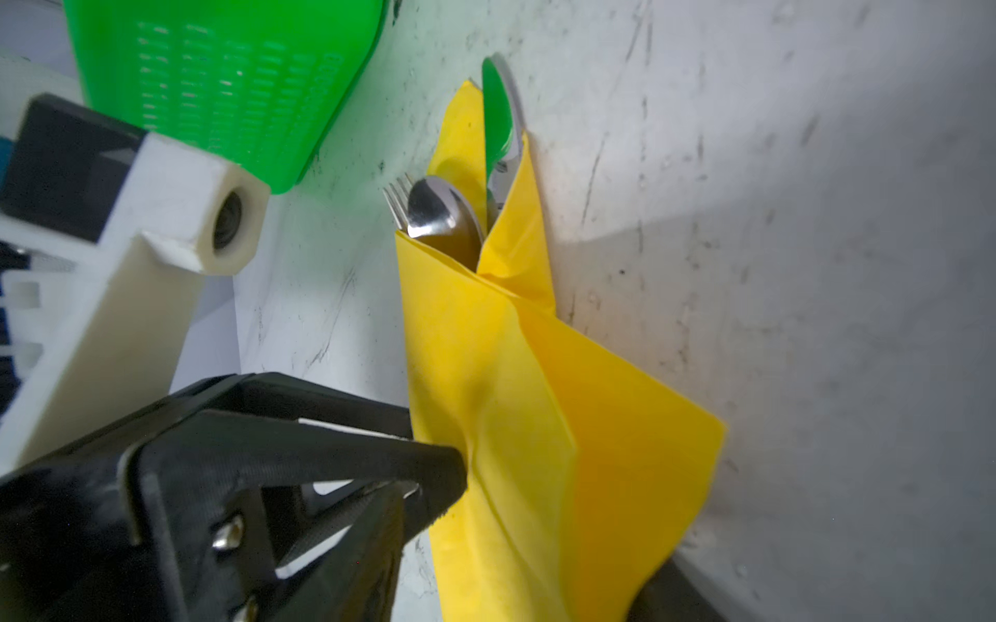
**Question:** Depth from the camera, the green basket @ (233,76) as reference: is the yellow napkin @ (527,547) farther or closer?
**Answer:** Closer.

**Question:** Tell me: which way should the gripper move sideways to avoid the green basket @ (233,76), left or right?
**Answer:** Right.

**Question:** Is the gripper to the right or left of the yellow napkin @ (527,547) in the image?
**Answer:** Left.

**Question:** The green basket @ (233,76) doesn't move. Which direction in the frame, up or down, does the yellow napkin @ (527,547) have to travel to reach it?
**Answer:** Up.

